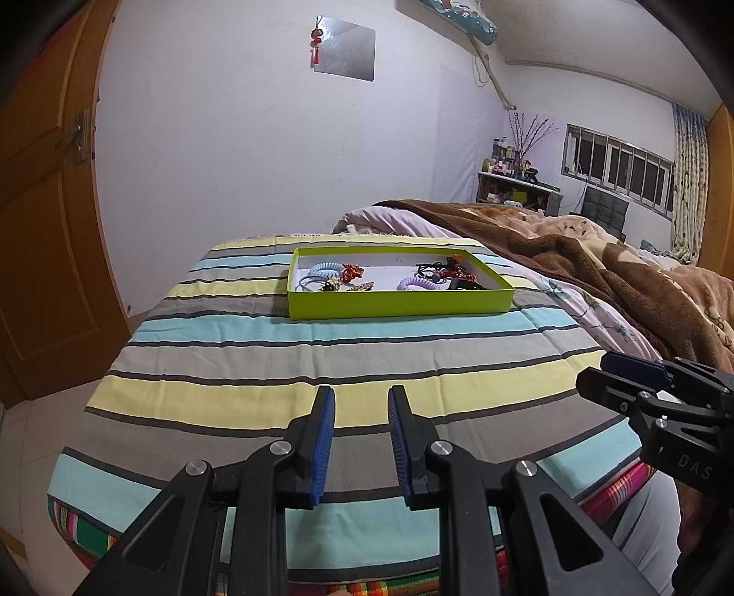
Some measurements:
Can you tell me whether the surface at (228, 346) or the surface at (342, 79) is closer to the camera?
the surface at (228, 346)
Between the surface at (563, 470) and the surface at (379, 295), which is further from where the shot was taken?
the surface at (379, 295)
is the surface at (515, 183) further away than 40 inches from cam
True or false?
true
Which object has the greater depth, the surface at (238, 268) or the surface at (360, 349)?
the surface at (238, 268)
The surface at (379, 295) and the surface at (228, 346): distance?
6.5 inches
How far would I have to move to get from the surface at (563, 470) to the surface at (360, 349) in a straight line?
8.3 inches
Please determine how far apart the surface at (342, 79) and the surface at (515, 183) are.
69.0 inches
